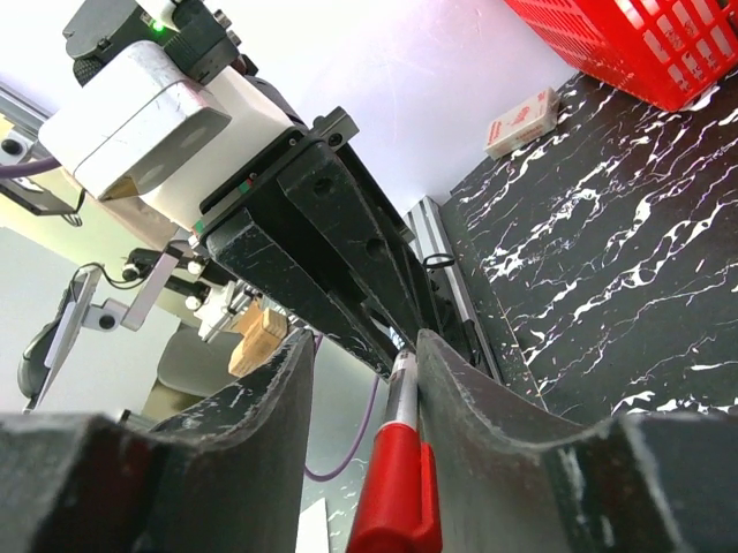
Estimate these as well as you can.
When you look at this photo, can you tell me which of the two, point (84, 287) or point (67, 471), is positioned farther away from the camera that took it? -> point (84, 287)
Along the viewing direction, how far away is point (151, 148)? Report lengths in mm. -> 119 mm
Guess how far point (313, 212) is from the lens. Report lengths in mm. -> 165 mm
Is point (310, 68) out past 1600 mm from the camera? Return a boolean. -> false
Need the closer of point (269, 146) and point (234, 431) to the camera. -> point (234, 431)
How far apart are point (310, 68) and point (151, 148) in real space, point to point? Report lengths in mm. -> 624 mm
